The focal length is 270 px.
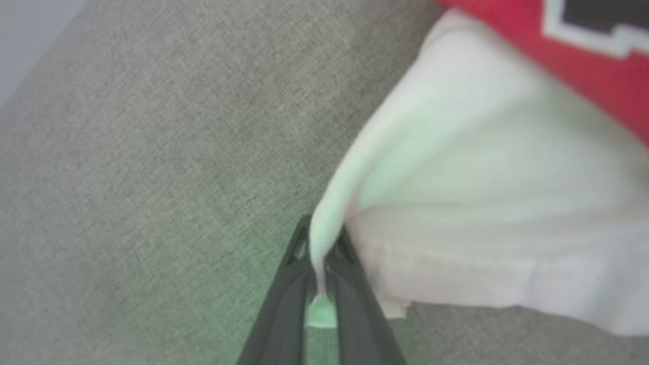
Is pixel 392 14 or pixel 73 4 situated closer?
pixel 392 14

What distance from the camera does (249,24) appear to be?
0.395ft

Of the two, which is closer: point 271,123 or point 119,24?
point 271,123

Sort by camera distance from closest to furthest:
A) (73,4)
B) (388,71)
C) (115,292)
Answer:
(388,71) → (115,292) → (73,4)

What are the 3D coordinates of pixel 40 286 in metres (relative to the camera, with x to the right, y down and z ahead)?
(-0.154, 0.056, 0.137)

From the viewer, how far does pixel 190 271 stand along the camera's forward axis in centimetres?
11.5

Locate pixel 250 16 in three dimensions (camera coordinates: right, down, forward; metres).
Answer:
(-0.032, -0.073, 0.121)

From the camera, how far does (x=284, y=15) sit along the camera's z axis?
0.116 meters

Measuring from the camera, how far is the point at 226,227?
0.112 m

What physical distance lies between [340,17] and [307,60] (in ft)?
0.069

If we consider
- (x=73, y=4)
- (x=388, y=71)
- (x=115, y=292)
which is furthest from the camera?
(x=73, y=4)

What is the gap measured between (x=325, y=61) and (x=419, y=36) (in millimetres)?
36

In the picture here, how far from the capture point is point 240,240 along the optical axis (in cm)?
11.0

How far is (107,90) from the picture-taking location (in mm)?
138

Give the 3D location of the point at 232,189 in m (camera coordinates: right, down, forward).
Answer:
(-0.038, 0.003, 0.113)

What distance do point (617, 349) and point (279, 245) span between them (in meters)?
0.124

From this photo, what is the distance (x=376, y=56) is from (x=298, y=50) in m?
0.032

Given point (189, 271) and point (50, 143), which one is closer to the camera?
point (189, 271)

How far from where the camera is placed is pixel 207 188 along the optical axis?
0.380 ft

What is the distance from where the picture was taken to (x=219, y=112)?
118 mm

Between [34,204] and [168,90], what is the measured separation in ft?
0.346

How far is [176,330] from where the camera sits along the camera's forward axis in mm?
114
